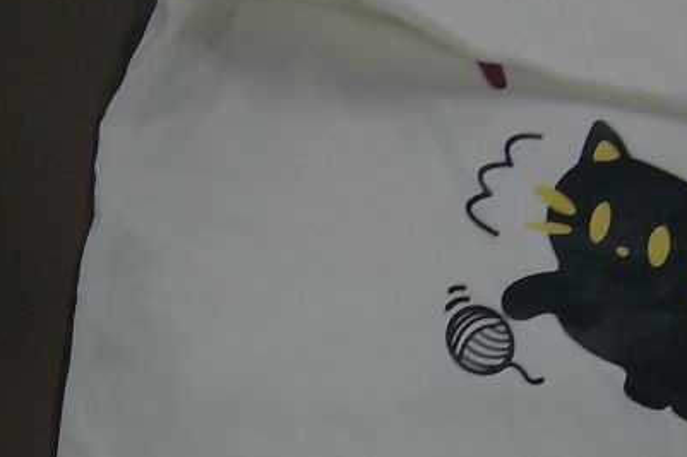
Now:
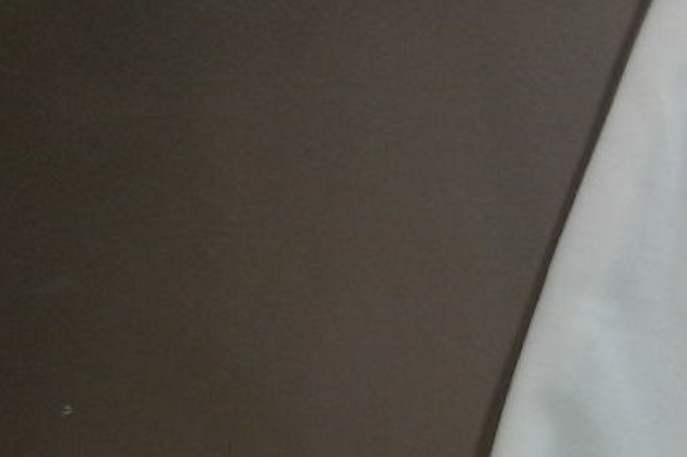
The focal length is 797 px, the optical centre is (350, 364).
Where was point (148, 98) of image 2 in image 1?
out of view
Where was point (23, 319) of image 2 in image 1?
out of view
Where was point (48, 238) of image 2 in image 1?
out of view
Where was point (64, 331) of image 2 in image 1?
out of view
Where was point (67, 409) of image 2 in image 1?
out of view
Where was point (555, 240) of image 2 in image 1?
out of view
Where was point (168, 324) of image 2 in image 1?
out of view
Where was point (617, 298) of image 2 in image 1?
out of view
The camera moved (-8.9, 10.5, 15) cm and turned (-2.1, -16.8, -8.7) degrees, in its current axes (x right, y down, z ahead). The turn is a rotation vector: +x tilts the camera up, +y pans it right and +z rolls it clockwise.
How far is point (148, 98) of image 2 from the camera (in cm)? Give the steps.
Same point in image 1: out of view, so can't triangulate
Estimated depth ≈ 15.7 cm
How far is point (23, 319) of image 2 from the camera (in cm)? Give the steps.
Same point in image 1: out of view, so can't triangulate
Estimated depth ≈ 15.6 cm
